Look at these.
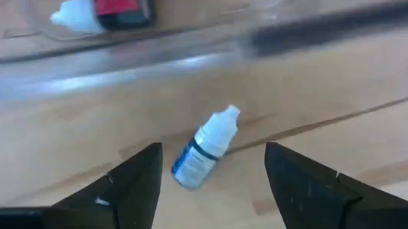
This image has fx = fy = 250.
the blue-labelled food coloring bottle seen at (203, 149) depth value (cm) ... 12.8
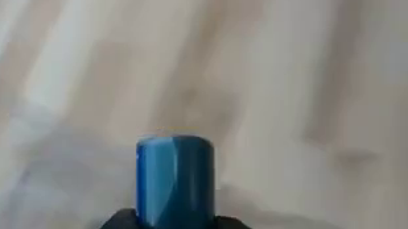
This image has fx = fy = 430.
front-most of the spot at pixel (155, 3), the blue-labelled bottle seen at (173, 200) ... blue-labelled bottle seen at (173, 200)
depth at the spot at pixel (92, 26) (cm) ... 38.0
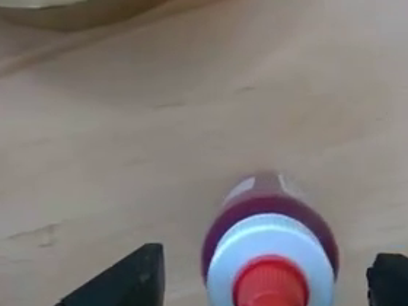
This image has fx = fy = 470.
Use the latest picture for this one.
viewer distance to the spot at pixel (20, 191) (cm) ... 20.4
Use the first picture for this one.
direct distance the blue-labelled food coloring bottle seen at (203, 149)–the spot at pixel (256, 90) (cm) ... 4.1
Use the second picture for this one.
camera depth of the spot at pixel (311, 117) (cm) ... 31.7
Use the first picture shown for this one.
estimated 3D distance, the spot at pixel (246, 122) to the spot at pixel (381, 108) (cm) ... 6.6
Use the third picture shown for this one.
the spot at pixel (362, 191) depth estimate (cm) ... 18.7
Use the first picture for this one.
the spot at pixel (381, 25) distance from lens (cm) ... 11.4
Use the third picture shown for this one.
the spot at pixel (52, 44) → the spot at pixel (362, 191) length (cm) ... 14.0
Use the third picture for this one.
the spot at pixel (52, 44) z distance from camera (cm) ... 20.0
